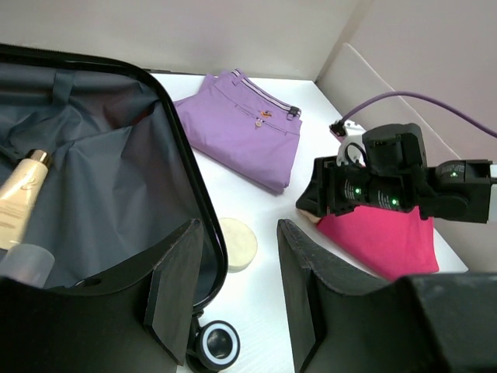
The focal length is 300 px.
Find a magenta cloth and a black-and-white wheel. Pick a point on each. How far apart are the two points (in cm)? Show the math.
Magenta cloth: pixel (390, 241), depth: about 61.5 cm
Black-and-white wheel: pixel (218, 339), depth: about 36.1 cm
Difference in the image plane: about 33.3 cm
Depth difference = 61.5 - 36.1 = 25.4 cm
Total distance = sqrt(difference in the image plane^2 + depth difference^2) = sqrt(33.3^2 + 25.4^2) = 41.9 cm
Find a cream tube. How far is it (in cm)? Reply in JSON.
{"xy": [19, 190], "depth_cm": 38.9}
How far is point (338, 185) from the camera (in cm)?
47.9
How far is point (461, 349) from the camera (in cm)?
2.9
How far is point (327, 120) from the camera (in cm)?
87.0
